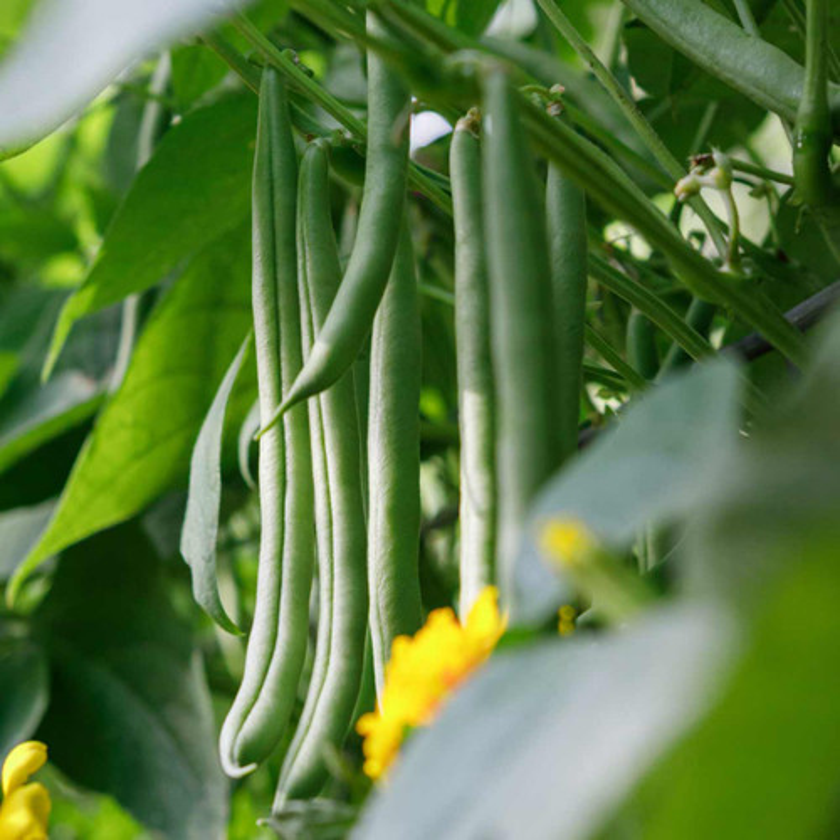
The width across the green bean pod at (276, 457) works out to 0.9 cm.
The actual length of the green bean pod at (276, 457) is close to 13.9 cm.
